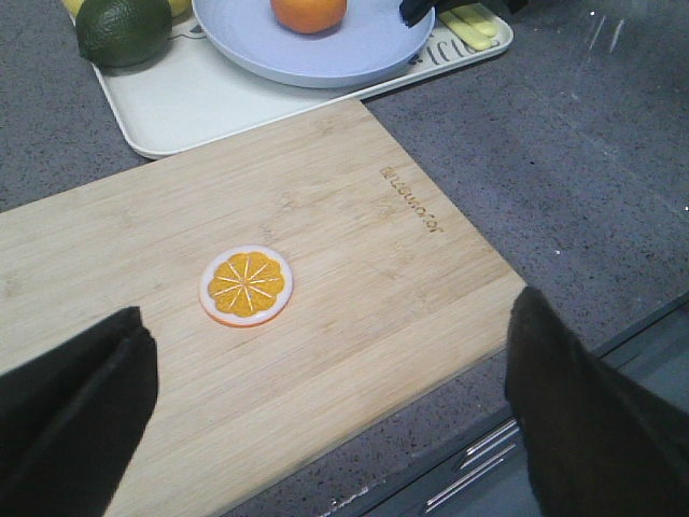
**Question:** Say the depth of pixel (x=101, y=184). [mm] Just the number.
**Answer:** 373

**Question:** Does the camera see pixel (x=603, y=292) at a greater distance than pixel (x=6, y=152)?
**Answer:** No

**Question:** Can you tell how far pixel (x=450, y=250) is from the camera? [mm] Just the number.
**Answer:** 351

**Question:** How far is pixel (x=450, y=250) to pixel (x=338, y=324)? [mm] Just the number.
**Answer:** 93

